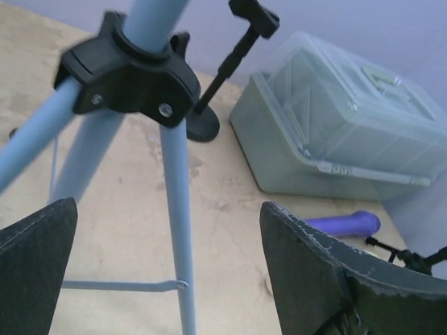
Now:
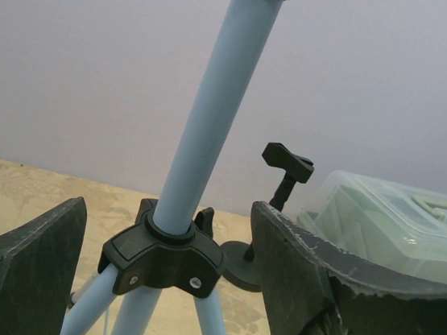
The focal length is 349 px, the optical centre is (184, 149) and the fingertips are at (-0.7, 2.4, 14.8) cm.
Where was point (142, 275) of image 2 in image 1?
[107, 95]
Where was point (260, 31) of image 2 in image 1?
out of view
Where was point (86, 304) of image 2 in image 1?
[37, 126]
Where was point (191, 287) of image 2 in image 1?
[160, 114]
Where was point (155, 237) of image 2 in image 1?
[126, 52]
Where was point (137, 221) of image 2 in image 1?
[102, 34]
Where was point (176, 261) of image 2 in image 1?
[147, 84]
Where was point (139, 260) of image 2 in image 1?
[106, 76]
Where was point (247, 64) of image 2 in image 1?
out of view
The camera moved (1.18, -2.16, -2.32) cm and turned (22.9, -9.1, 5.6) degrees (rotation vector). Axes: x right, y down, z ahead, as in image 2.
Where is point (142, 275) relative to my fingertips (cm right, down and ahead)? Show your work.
Match in image 1: (107, 95)
Lens distortion: small
Without the rotation = (107, 95) rotated by (-22.9, 9.1, -5.6) degrees = (165, 242)
Parallax in y = 242 - 275 = -33 px
Pixels from centre = 242 - 149 = 93 px
Depth = (focal length * move down - pixels from centre * move ahead) / parallax = (349 * (-2.16) - 93 * (-2.32)) / (-33) = (-753.84 - (-215.76)) / (-33) = -538.08 / (-33) = 16.3 cm
Right of the camera = (x - centre x) * depth / focal length = (142 - 184) * 16.3 / 349 = -2.0 cm
Down from the camera = (y - centre y) * depth / focal length = (275 - 149) * 16.3 / 349 = 5.9 cm
Offset = (right, down, depth) - fingertips = (-2.0, 5.9, 16.3) - (-0.7, 2.4, 14.8) = (-1.3, 3.5, 1.5) cm
Between the fingers? no
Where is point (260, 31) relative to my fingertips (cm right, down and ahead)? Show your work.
Match in image 1: out of view, so can't triangulate
Depth ~ 13.3 cm
Right of the camera = (x - centre x) * depth / focal length = (260 - 184) * 13.3 / 349 = 2.9 cm
Down from the camera = (y - centre y) * depth / focal length = (31 - 149) * 13.3 / 349 = -4.5 cm
Offset = (right, down, depth) - fingertips = (2.9, -4.5, 13.3) - (-0.7, 2.4, 14.8) = (3.6, -6.9, -1.5) cm
Between the fingers? no
